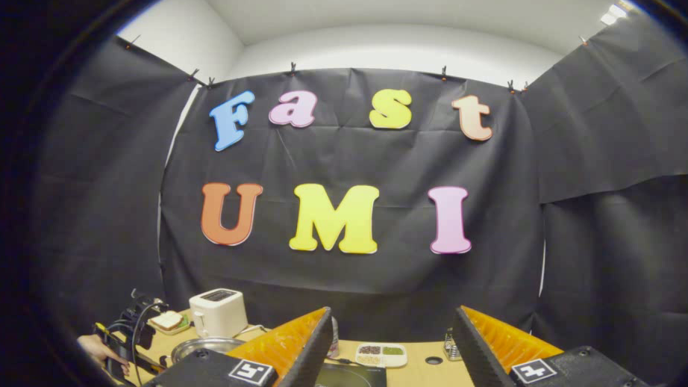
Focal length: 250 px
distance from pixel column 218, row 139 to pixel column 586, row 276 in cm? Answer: 181.2
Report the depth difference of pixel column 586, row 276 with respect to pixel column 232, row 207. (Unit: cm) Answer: -58.7
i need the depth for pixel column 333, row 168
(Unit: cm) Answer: 106.5
